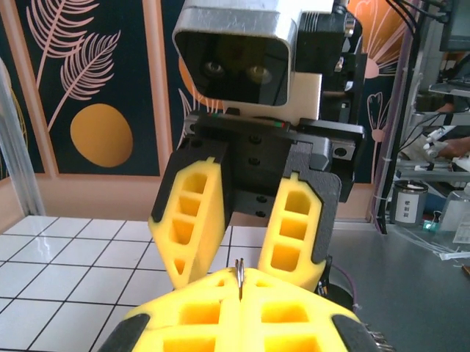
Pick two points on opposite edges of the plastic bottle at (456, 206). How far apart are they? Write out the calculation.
Real span ≈ 11.1 cm
Opposite edges: (449, 233), (462, 190)
Span in the image = √((462 − 449)² + (233 − 190)²) = 45 px
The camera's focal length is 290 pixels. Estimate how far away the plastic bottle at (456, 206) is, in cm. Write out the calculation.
Distance from the camera = focal length × real span / span in the image = 290 × 11.1 / 45 = 71.5 cm
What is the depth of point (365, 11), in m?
0.635
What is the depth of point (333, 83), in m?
0.244
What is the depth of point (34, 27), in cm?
70.1
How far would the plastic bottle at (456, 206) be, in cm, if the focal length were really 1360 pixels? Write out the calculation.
Distance from the camera = focal length × real span / span in the image = 1360 × 11.1 / 45 = 335.5 cm
